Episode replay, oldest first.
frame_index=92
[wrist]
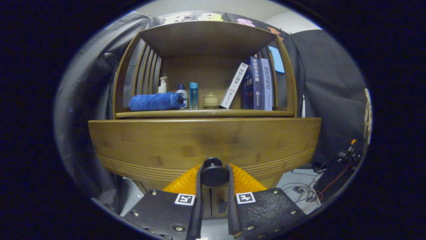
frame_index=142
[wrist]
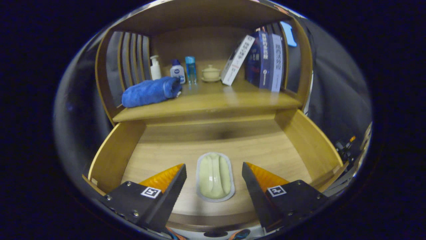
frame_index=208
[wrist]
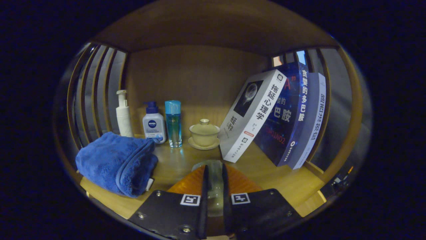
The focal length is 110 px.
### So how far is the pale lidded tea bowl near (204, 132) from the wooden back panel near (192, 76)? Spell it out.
One hundred ninety-eight millimetres.

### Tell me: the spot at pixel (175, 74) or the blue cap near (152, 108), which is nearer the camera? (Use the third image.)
The blue cap near (152, 108).

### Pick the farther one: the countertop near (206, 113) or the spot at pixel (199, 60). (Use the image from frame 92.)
The spot at pixel (199, 60).

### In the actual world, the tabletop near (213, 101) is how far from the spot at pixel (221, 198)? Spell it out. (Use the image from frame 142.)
Two hundred thirty-nine millimetres.

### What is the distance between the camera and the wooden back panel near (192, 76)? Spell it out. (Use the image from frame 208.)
Three hundred millimetres.

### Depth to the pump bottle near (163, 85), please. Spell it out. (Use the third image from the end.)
Four hundred fifty-four millimetres.

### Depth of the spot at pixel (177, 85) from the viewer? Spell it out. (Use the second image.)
Three hundred four millimetres.

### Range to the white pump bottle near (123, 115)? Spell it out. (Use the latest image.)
Two hundred seventeen millimetres.

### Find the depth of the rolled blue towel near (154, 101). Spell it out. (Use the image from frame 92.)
Two hundred seventy-one millimetres.

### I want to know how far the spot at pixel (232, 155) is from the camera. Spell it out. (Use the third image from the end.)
One hundred sixty millimetres.

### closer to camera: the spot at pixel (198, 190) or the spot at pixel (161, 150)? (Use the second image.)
The spot at pixel (198, 190).

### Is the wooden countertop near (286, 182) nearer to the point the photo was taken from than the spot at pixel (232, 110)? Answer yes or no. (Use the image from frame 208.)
Yes.

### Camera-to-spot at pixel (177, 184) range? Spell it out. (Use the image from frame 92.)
Eighty-nine millimetres.

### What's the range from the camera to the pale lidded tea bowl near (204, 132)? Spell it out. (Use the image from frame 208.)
Two hundred fifty-seven millimetres.

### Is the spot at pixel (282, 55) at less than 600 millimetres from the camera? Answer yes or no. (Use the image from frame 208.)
Yes.

